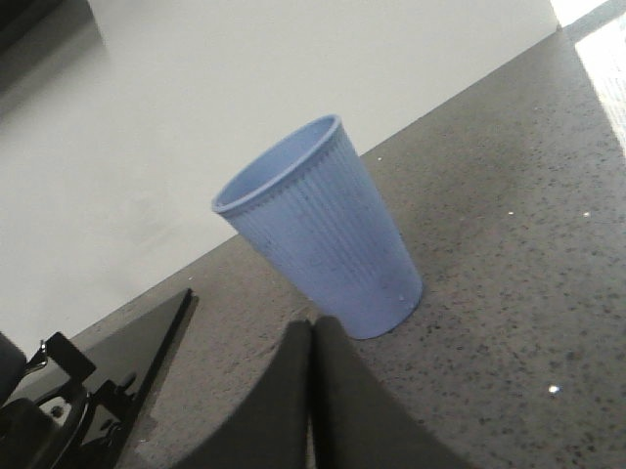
| which nearer point column 345, row 32 vs point column 374, row 362 | point column 374, row 362 |
| sensor-to-point column 226, row 373 distance | 33.3 cm |
| closer one (point column 85, row 337, point column 213, row 71) | point column 213, row 71 |
| point column 203, row 18 or point column 534, row 332 nearer camera | point column 534, row 332 |
| line length point column 226, row 373 to point column 345, row 32 | 37.0 cm |
